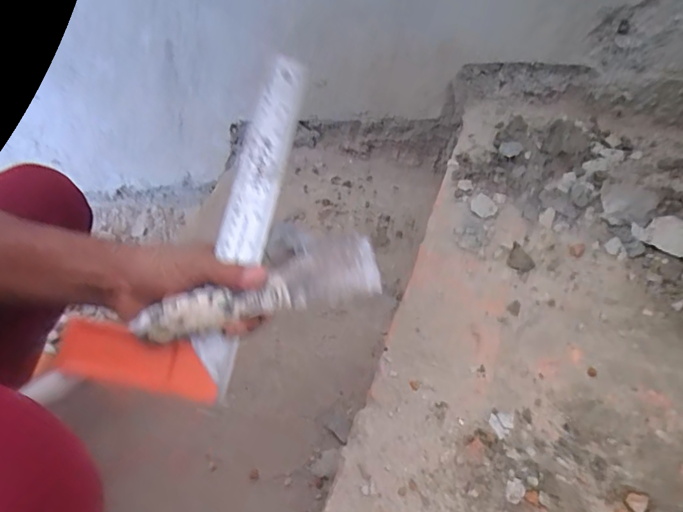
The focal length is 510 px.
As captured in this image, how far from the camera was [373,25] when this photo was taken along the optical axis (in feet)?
2.403

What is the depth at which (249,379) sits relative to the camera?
0.634 metres

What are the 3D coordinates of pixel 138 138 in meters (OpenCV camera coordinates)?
(-0.353, -0.204, 0.882)

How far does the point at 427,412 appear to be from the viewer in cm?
44.8

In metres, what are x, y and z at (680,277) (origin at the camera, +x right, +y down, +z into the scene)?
(0.347, 0.022, 0.519)

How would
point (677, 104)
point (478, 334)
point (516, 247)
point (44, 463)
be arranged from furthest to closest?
point (677, 104)
point (516, 247)
point (478, 334)
point (44, 463)

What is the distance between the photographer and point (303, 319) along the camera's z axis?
0.696m

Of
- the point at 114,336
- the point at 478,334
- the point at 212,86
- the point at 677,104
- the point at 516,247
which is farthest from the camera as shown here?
the point at 212,86

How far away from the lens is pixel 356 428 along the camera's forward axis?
1.466 feet

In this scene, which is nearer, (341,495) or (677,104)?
(341,495)

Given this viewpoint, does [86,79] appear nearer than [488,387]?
No

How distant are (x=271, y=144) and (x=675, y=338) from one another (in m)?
0.420

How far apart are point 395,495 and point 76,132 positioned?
819 millimetres

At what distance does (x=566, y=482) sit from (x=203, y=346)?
31.1 cm

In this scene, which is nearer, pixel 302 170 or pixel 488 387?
pixel 488 387

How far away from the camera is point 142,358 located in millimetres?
388

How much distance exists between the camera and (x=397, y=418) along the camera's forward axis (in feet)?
1.463

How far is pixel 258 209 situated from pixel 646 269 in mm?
405

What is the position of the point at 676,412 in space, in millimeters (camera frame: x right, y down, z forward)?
(290, 135, 439)

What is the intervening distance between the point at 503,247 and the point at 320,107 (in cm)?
38.2

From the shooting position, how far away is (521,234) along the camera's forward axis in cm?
55.9

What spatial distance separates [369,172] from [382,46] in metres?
0.195

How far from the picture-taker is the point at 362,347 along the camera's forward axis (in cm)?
65.4
